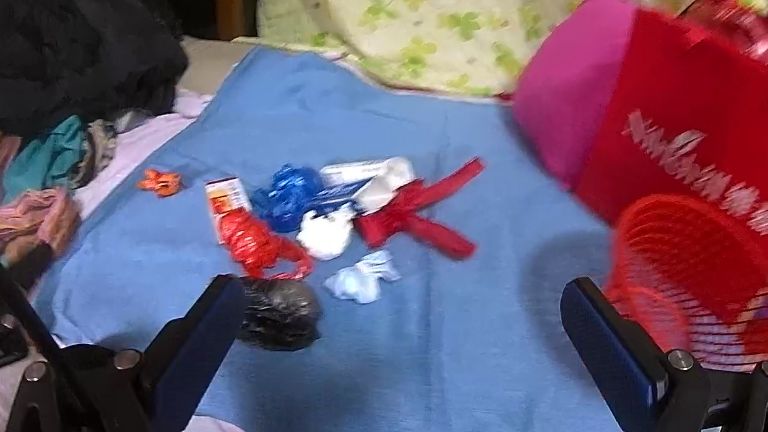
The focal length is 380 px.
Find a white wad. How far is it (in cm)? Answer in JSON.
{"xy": [325, 236], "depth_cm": 43.5}
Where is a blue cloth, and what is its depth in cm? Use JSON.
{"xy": [444, 324], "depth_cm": 37.3}
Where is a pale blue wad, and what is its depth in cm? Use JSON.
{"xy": [363, 280], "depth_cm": 39.6}
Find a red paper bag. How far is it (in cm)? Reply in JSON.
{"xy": [721, 125], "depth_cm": 30.7}
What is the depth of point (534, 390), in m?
0.312
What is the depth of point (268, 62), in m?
0.846
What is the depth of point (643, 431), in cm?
5.4
